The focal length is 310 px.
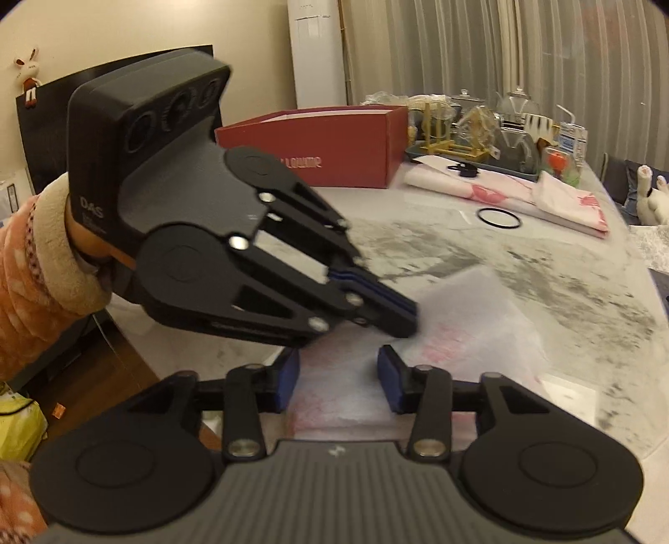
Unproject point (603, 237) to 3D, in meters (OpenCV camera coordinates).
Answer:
(0.314, -0.062, 0.270)

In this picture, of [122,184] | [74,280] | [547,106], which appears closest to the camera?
[122,184]

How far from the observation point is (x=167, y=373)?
0.17 meters

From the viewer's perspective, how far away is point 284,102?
210.3 centimetres

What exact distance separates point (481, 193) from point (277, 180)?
0.930ft

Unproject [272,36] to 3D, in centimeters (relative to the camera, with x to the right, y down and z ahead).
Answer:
(-50.4, -190.6, 174.8)

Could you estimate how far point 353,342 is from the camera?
173mm

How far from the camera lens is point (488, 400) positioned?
0.07 metres

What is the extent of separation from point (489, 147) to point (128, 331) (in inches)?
23.04

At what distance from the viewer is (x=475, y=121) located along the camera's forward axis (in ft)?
1.52

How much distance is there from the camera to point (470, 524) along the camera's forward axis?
0.03m

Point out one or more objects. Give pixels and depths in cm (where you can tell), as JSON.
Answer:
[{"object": "bag", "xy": [468, 309]}, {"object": "black ring", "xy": [500, 217]}, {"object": "red box", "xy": [314, 146], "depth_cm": 39.5}]

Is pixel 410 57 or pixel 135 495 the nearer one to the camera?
pixel 135 495

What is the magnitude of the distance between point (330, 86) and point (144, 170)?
7.324 ft

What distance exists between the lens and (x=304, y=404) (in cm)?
14.7

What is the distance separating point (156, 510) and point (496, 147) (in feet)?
1.97

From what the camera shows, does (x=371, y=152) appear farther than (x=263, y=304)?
Yes

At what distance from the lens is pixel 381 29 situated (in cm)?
174.3
